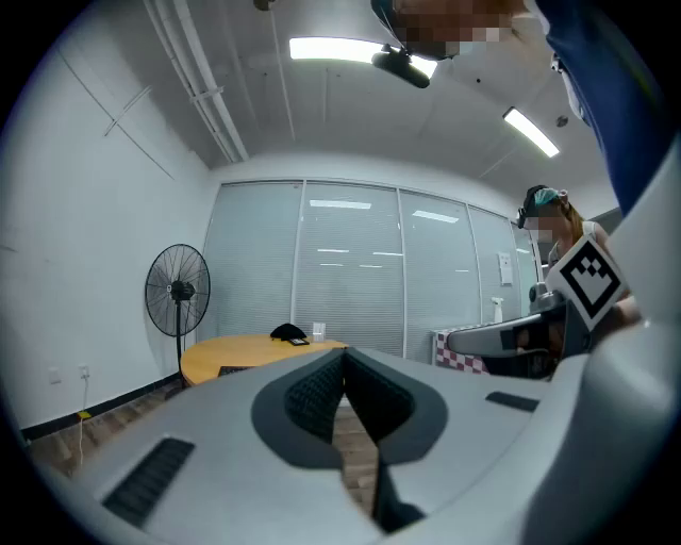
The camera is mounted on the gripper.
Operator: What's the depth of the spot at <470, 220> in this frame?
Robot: Depth: 1.85 m.
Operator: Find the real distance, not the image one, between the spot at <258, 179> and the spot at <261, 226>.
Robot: About 0.63 m apart.
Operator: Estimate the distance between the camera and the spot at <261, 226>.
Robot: About 1.53 m from the camera.
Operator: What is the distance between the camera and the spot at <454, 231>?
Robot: It's roughly 1.78 m from the lens.
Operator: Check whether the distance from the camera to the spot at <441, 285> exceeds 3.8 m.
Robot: no
